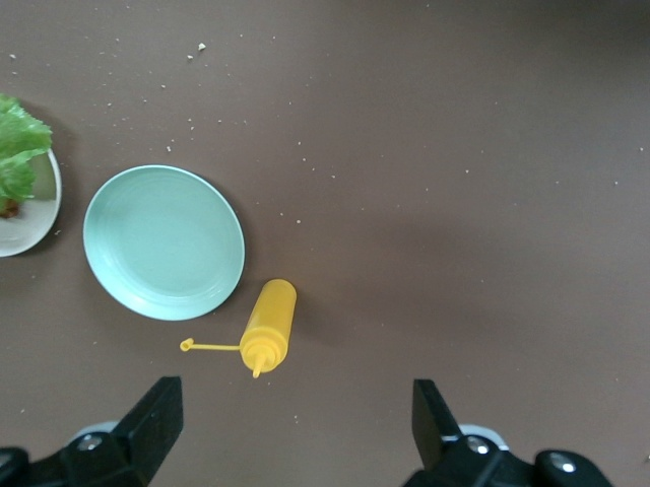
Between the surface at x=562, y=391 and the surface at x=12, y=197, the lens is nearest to the surface at x=12, y=197.
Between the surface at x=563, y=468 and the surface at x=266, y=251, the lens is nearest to the surface at x=563, y=468.
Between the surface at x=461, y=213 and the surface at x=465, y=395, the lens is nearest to the surface at x=461, y=213.
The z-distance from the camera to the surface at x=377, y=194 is 48.6 centimeters.
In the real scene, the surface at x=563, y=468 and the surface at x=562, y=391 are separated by 57.2 centimeters, point to point.
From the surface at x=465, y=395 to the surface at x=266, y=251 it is 35.4 centimeters.
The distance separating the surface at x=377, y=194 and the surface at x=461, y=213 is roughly 10.9 centimeters.
